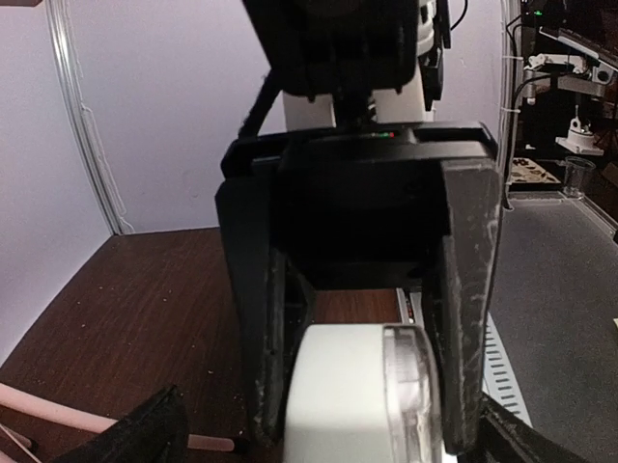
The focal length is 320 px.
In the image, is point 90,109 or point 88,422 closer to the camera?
point 88,422

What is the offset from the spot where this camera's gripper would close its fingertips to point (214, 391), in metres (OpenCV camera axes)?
(-0.129, 0.132, 0.267)

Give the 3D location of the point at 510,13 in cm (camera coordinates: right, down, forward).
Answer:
(38.6, -45.8, 46.1)

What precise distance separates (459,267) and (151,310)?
1.780 feet

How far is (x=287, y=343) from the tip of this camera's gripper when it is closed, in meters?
0.026

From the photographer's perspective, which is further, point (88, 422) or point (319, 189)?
point (88, 422)

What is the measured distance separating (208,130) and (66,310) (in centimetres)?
49.7

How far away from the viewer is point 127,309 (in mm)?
505

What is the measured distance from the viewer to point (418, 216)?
0.352 ft

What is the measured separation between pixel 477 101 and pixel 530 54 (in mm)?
164

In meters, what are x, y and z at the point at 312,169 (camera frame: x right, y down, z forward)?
(-0.002, -0.022, 0.097)

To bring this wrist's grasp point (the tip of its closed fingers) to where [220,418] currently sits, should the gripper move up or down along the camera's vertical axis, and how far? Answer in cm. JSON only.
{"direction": "down", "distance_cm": 15.1}

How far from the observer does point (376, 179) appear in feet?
0.322

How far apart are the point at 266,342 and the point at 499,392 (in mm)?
350

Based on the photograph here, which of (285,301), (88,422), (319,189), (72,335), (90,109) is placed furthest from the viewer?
(90,109)

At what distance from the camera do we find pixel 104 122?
0.666 metres

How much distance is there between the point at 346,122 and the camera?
0.419 ft

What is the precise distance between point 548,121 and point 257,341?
1.425 m

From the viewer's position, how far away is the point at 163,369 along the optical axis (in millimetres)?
390

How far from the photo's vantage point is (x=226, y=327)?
17.87 inches

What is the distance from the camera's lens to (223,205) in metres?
0.095

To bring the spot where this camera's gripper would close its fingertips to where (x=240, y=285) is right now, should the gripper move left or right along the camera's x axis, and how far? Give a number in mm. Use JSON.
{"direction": "left", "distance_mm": 22}

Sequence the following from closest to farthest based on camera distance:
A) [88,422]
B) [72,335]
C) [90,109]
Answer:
[88,422], [72,335], [90,109]

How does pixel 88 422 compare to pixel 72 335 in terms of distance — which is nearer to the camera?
pixel 88 422

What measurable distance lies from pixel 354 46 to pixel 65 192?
85.3 centimetres

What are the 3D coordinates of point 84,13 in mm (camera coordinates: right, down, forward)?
(-567, -553, 512)

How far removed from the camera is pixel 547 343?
1.128ft
